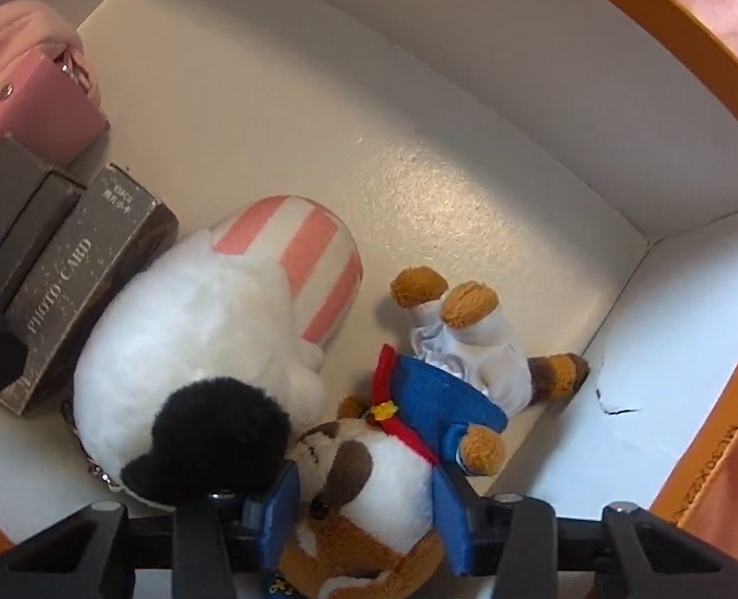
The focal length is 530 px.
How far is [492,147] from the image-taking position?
22.3cm

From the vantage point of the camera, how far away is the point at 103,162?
0.21 metres

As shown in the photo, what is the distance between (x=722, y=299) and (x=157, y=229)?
0.603ft

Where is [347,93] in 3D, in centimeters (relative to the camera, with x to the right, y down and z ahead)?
(-0.9, -9.1, 22.4)

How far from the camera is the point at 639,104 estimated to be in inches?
6.45

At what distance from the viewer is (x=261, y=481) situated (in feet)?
0.39

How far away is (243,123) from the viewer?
0.22 meters

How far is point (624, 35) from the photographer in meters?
0.14

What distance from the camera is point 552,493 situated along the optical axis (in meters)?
0.15

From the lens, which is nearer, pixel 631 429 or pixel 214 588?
pixel 214 588

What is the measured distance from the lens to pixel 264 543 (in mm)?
88

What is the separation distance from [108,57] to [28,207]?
0.12 m

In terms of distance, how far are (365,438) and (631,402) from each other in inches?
3.22

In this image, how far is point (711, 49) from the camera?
0.396ft

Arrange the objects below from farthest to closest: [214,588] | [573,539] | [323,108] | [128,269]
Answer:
1. [323,108]
2. [128,269]
3. [573,539]
4. [214,588]

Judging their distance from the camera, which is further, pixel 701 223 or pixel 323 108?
pixel 323 108

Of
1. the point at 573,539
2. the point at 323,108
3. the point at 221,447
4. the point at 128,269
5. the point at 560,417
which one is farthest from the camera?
the point at 323,108

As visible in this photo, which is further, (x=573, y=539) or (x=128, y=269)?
(x=128, y=269)

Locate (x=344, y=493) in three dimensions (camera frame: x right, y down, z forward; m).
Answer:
(-0.007, 0.052, 0.136)

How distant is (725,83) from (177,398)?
178 mm

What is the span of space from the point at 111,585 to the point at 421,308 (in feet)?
0.44

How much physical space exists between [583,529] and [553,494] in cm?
7.2

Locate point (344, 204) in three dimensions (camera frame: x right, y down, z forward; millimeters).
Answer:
(-10, -39, 217)
